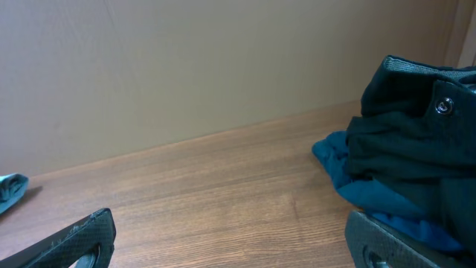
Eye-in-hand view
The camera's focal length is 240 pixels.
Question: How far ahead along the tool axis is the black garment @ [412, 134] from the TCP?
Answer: 5.1 in

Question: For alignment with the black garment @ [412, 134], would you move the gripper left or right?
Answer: right

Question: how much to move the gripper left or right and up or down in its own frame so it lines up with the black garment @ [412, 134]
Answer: right by 6.4 in / down by 0.8 in

